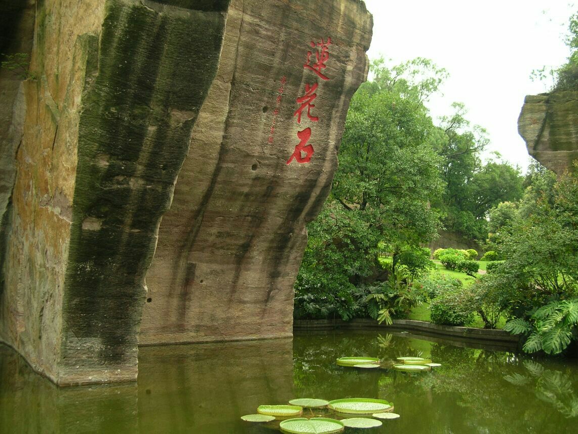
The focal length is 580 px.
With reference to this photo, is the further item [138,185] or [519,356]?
[519,356]

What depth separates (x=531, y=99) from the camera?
49.0ft

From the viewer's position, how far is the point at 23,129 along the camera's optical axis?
7333mm

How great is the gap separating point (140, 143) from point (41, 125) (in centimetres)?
176

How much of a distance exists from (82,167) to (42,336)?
2.05 metres

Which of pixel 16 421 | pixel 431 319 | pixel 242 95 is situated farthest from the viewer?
pixel 431 319

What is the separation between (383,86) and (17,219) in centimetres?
2004

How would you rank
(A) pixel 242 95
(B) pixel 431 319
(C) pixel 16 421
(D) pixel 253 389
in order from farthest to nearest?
(B) pixel 431 319 > (A) pixel 242 95 > (D) pixel 253 389 > (C) pixel 16 421

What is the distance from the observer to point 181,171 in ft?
25.8

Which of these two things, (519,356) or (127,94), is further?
(519,356)

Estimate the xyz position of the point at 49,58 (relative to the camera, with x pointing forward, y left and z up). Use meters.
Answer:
(6.27, 2.58, 1.71)

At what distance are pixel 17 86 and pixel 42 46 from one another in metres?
1.11

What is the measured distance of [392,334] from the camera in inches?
436

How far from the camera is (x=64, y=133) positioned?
566 centimetres

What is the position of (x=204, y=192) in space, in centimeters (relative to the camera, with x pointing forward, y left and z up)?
(820, 119, 34)

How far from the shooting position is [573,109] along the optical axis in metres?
14.2

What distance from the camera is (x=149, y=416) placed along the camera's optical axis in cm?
511

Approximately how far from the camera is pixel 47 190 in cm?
622

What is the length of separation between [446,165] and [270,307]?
2397 cm

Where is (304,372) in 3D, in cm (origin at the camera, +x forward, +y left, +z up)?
(729, -20, -194)

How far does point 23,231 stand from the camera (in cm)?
708

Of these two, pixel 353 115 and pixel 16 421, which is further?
pixel 353 115

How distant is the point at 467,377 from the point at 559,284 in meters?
3.23
